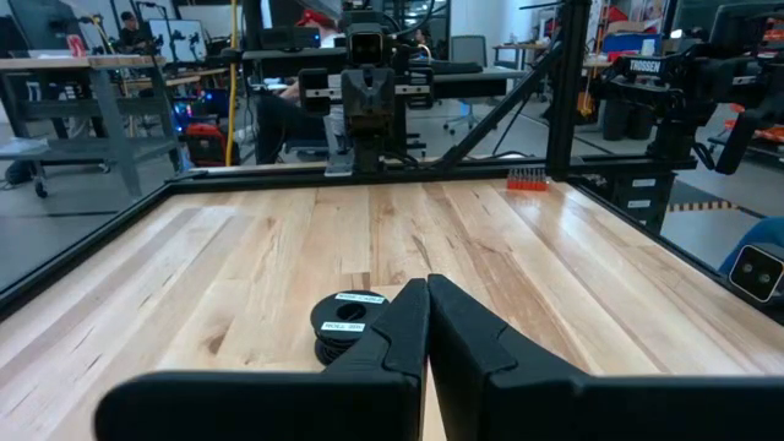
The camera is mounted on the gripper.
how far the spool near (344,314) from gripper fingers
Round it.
Around 26 cm to the spool near (344,314).
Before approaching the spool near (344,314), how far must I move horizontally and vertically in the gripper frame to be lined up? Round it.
Move the gripper 6 cm to the left and 14 cm down.
